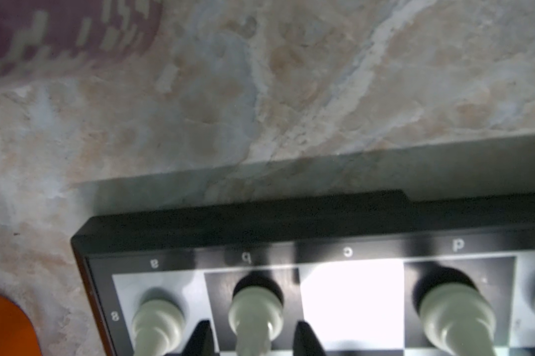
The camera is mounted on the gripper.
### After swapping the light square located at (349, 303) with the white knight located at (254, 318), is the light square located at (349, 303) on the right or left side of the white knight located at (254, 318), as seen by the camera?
left

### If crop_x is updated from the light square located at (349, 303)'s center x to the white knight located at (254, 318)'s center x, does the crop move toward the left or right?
left

